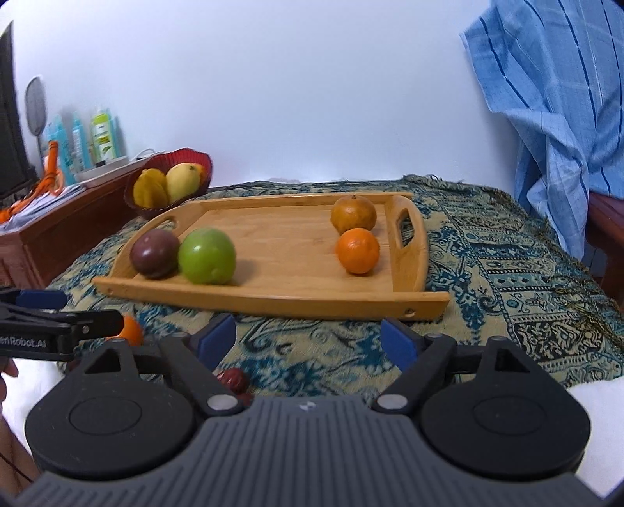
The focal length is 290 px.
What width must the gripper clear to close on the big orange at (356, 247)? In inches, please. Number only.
1.6
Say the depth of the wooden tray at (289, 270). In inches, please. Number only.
11.8
